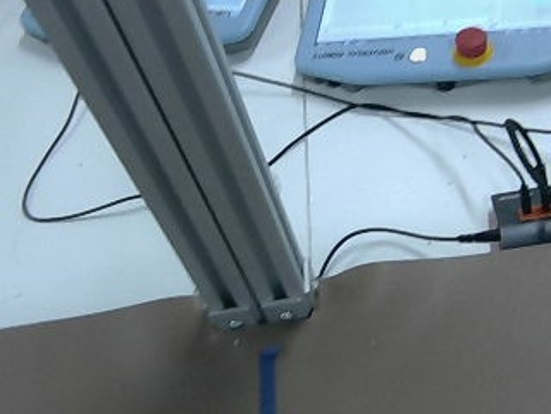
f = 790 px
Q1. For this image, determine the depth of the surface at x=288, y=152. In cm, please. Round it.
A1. 75

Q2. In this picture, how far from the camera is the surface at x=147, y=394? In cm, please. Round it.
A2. 51

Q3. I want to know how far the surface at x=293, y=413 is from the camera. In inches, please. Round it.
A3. 19

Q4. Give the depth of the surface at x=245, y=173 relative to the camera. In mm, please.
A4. 404

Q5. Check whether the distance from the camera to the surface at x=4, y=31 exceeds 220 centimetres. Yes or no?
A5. No.

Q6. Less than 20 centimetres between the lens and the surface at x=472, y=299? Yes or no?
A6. No.

